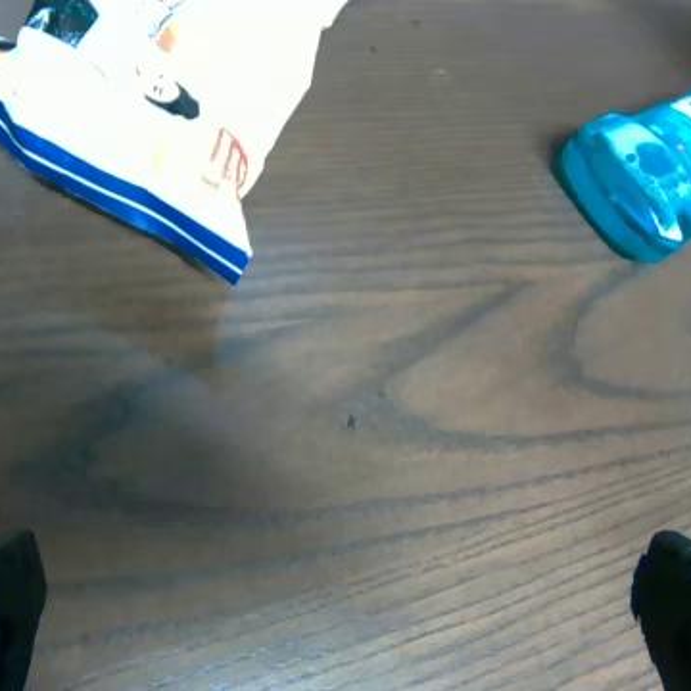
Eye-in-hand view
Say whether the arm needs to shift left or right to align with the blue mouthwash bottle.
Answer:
right
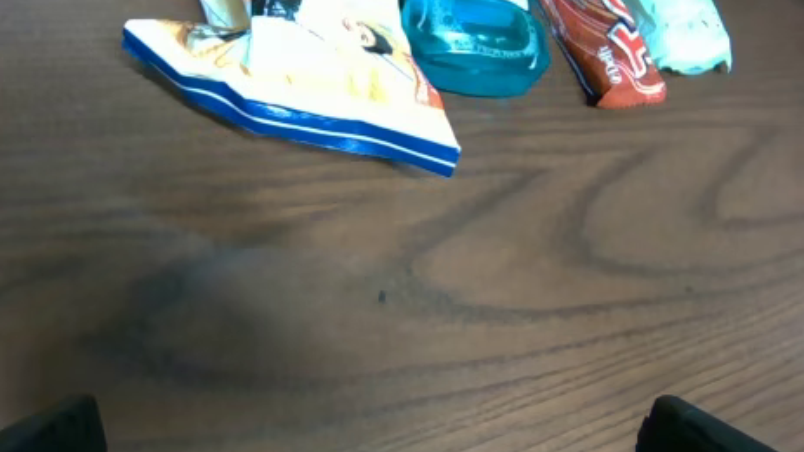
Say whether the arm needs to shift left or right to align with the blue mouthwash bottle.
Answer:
right
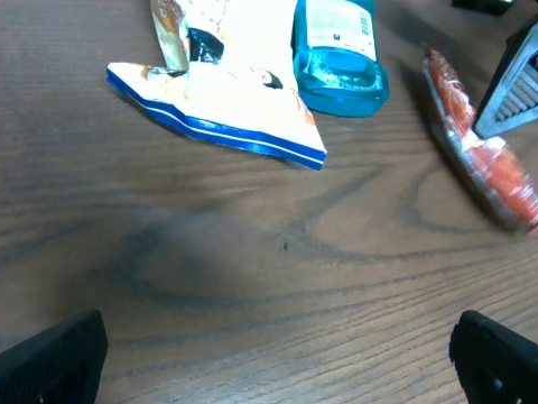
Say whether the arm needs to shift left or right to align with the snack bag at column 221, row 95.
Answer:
left
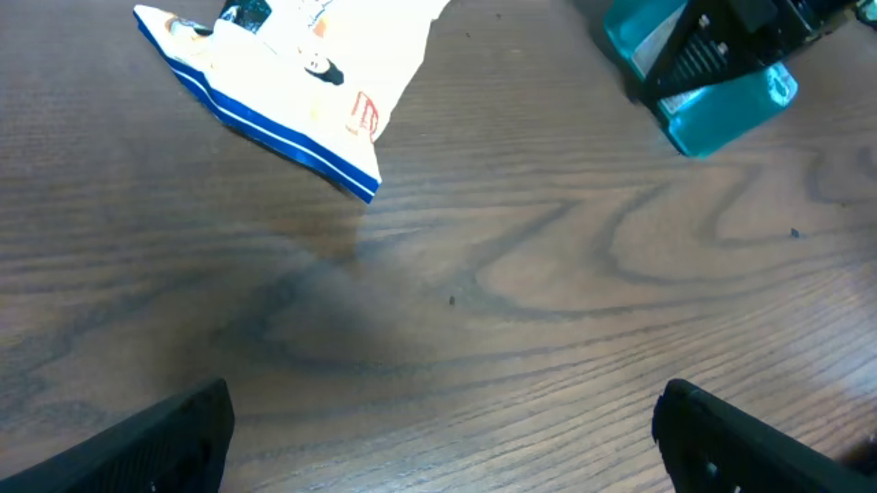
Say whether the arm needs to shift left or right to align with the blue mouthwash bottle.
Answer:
right
